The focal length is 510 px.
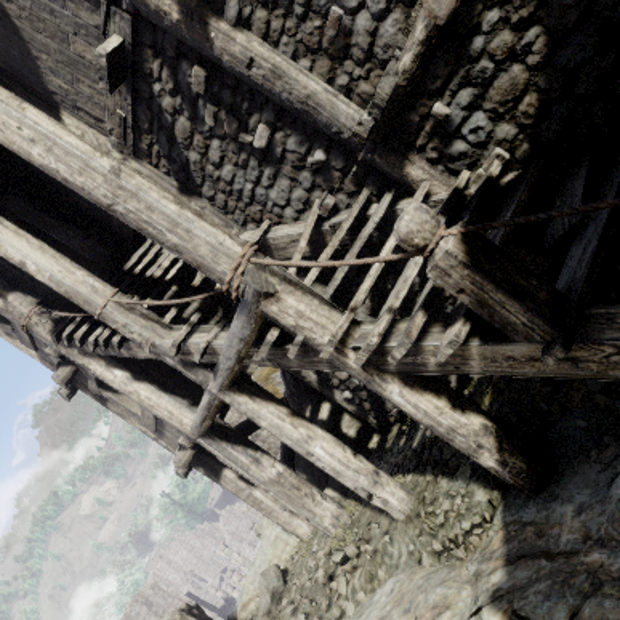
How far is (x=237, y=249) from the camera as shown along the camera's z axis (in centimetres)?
450

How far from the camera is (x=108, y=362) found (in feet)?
27.2

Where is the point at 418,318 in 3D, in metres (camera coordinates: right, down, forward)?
(0.81, 0.08, 3.89)

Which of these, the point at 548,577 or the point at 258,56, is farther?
the point at 258,56

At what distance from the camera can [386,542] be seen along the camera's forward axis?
643 centimetres

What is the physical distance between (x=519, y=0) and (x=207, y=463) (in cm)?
889

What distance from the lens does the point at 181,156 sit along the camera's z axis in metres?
7.18

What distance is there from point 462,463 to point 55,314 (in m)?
6.32

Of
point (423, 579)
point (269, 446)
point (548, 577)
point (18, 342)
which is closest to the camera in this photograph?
point (548, 577)

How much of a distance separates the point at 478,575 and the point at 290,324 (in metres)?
2.96

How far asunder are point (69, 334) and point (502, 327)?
6675 millimetres

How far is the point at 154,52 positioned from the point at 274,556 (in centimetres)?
963

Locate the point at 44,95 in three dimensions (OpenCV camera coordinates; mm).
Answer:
(-3724, -2920, 7625)

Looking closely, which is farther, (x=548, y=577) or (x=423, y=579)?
(x=423, y=579)

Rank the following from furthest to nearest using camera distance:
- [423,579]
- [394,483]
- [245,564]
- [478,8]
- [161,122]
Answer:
[245,564], [161,122], [394,483], [423,579], [478,8]

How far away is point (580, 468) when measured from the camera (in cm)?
416

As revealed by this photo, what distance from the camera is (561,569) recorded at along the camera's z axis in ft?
12.0

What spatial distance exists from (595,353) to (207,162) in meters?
5.38

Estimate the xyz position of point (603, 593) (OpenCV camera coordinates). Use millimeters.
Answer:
(1901, 1841, 3121)

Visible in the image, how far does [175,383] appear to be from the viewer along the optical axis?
854 centimetres

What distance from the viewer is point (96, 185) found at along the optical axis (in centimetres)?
452

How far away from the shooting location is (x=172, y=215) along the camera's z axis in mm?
4479

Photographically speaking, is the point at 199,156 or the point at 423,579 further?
the point at 199,156
